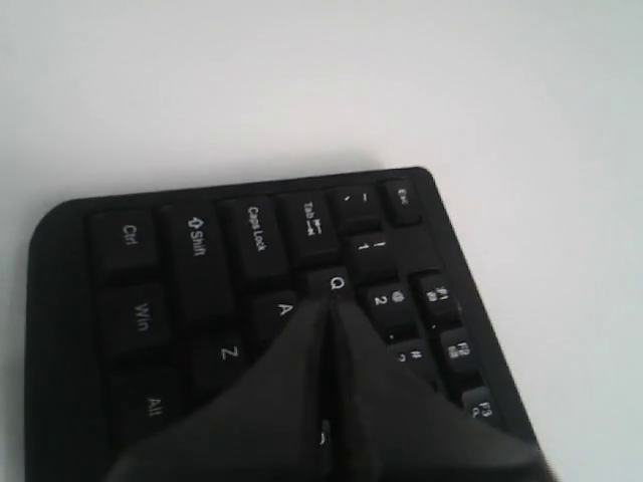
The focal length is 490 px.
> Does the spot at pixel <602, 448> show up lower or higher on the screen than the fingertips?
The spot at pixel <602, 448> is lower in the frame.
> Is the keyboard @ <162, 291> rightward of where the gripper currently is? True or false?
False.
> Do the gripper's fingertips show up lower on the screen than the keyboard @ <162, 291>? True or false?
True.
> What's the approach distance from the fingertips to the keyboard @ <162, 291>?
Roughly 1.0 in ahead of the tips.
